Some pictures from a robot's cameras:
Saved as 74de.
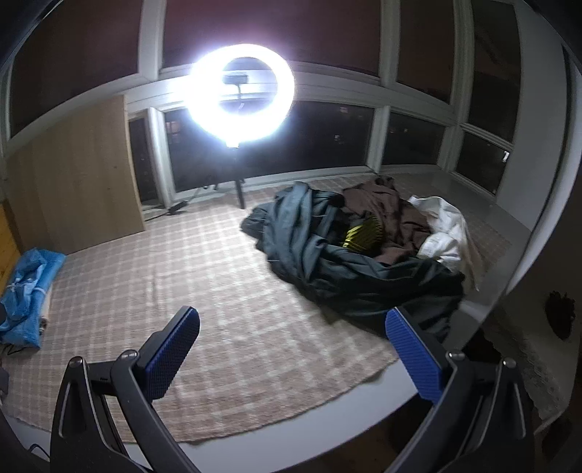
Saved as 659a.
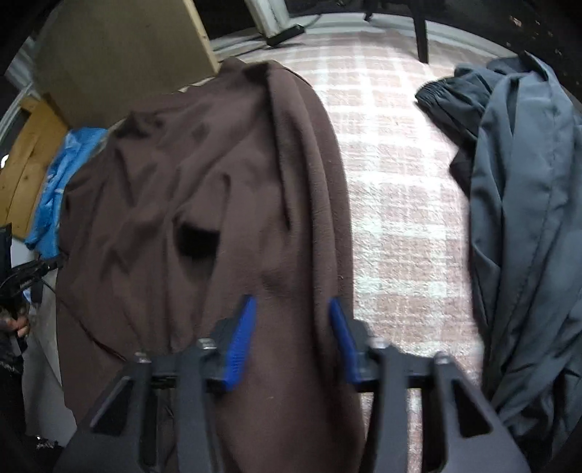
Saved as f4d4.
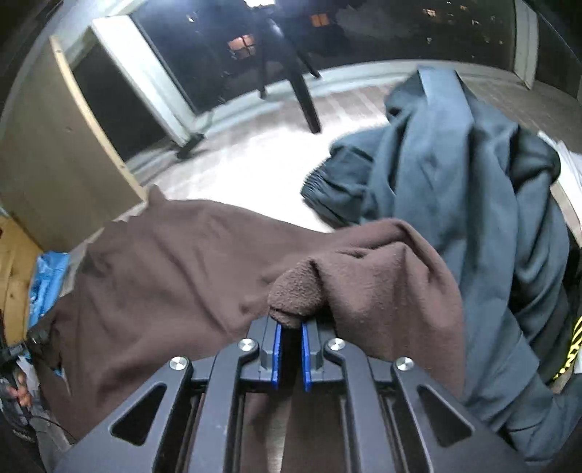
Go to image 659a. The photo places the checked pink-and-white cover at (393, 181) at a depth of 6.2 inches.
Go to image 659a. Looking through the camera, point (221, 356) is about 2.8 inches away.
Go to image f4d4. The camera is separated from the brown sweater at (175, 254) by 7.7 inches.
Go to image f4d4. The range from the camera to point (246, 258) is 7.3 inches.
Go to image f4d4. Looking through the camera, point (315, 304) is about 3.6 inches away.
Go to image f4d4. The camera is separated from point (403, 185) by 4.9 inches.
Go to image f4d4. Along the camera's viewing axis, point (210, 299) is 6.5 inches out.
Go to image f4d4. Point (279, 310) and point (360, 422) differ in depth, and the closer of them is point (360, 422).
